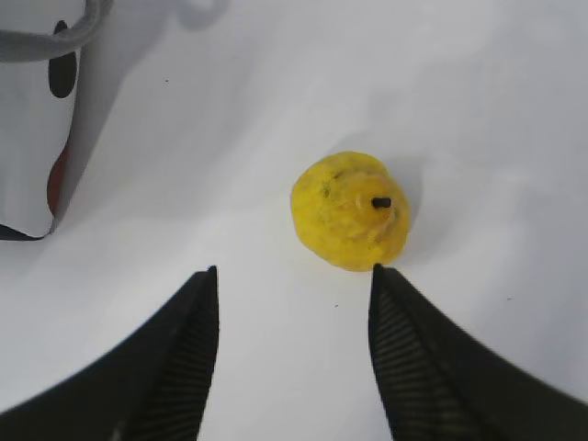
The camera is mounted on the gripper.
My fingers vs the lunch bag located at (x=32, y=129): how far apart, left to right?
A) 15.6 cm to the right
B) 15.6 cm to the left
B)
Gripper needs to go left or right to reach the pear located at (x=351, y=211)?
A) left
B) right
B)
What's the approach-axis offset to the lunch bag located at (x=32, y=129) from the fingertips?
A) 28.7 cm
B) 17.8 cm
B)
